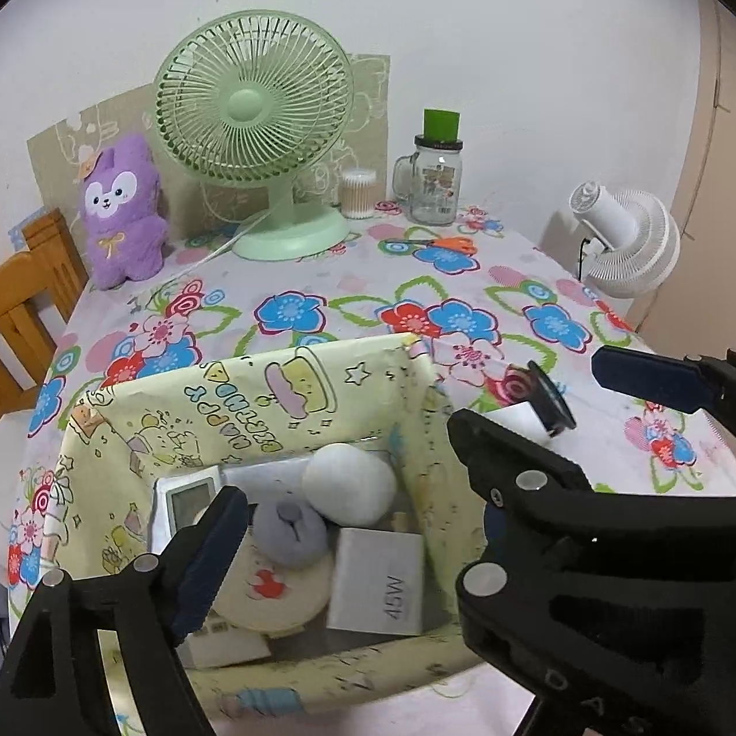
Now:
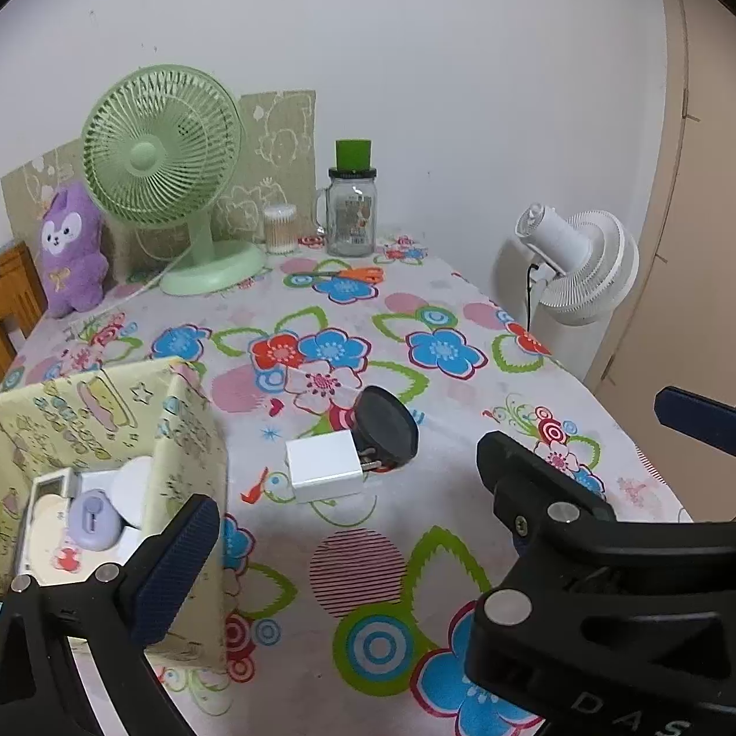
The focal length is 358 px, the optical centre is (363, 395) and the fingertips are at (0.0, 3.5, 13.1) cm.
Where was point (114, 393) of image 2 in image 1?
[320, 375]
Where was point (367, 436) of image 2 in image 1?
[554, 409]
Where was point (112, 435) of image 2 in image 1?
[297, 423]
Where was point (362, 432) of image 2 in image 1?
[548, 405]
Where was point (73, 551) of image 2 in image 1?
[271, 572]
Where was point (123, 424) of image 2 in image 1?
[319, 409]
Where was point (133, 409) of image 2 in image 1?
[339, 392]
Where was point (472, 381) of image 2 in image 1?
[588, 356]
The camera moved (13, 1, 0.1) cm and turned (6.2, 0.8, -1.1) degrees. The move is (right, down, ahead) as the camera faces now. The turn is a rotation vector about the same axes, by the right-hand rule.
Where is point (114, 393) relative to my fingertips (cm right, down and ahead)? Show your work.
In image 1: (320, 375)
Lens distortion: too large to triangulate
Depth ≈ 18.3 cm
Right of the camera ≈ -15.4 cm
Down from the camera ≈ -0.2 cm
Offset = (right, down, depth) - fingertips = (-15.4, -0.2, 18.3) - (0.0, 3.5, 13.1) = (-15.4, -3.7, 5.2) cm
Between the fingers? no
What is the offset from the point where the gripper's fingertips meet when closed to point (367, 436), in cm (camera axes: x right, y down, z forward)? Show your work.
In image 1: (554, 409)
Lens distortion: too large to triangulate
Depth ≈ 22.9 cm
Right of the camera = (x - centre x) · depth / focal length = (367 - 363) · 22.9 / 358 = 0.3 cm
Down from the camera = (y - centre y) · depth / focal length = (436 - 395) · 22.9 / 358 = 2.6 cm
Offset = (right, down, depth) - fingertips = (0.3, 2.6, 22.9) - (0.0, 3.5, 13.1) = (0.3, -0.9, 9.8) cm
Between the fingers? no
